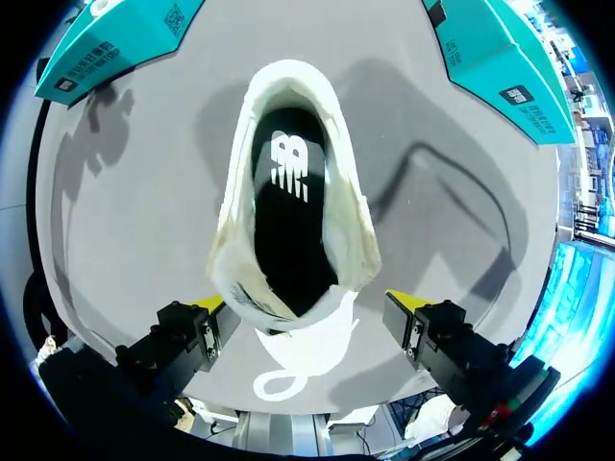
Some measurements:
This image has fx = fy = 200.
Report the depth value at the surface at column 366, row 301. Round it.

~23cm

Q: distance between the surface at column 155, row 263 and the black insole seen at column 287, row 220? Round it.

~19cm

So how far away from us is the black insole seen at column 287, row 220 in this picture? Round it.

~17cm

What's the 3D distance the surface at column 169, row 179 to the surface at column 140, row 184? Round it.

~5cm

